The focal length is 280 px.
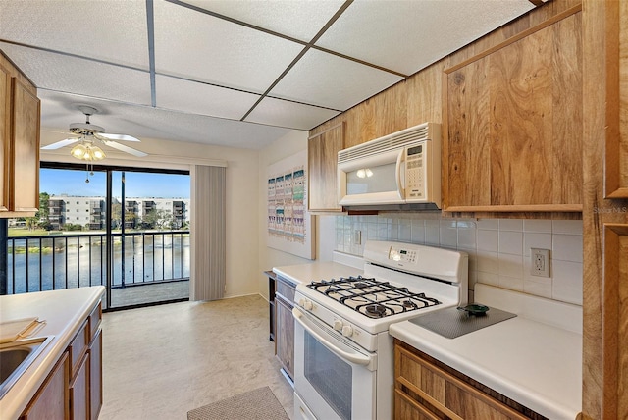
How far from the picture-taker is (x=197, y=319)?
11.9 feet

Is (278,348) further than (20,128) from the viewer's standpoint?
Yes

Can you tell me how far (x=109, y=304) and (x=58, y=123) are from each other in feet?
8.06

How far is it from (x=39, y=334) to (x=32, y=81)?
143cm

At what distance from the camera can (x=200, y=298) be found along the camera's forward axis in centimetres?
425

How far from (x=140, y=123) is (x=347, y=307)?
318cm

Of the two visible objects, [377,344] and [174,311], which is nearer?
[377,344]

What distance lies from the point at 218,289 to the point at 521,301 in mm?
4003

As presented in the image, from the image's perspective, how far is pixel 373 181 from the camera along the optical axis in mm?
1718

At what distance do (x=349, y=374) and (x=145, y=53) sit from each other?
6.08 ft

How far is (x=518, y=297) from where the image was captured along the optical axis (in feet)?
4.40

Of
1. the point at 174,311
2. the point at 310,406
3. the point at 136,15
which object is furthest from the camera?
the point at 174,311

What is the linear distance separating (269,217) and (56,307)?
2816 millimetres

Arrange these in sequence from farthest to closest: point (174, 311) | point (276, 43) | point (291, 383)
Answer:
point (174, 311) → point (291, 383) → point (276, 43)

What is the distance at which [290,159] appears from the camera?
3.55 metres

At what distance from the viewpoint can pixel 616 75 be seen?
644 mm

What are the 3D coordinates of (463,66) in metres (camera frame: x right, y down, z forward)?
(0.68, -0.65, 1.27)

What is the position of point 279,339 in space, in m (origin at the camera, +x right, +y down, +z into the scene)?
(-0.30, 1.12, 2.43)

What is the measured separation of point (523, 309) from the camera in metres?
1.33

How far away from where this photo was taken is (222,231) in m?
4.42

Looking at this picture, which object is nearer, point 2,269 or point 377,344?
point 377,344

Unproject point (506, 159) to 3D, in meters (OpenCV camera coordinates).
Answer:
(0.76, -0.20, 1.10)

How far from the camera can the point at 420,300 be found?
1527 mm
